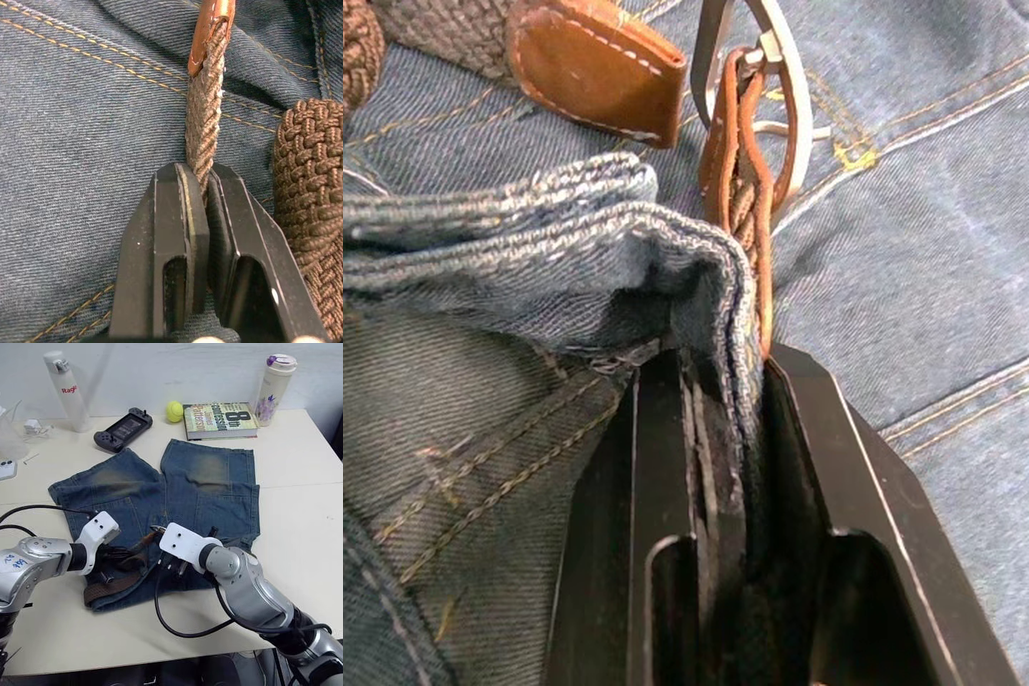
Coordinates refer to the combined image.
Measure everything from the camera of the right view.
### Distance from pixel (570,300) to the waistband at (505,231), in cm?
roughly 2.0 cm

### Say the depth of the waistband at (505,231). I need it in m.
It's roughly 0.064 m from the lens.

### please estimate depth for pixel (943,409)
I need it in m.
Estimated at 0.149 m.

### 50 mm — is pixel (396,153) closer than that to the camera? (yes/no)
No.

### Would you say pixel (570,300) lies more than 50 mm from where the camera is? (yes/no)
Yes.

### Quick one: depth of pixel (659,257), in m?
It's 0.076 m away.

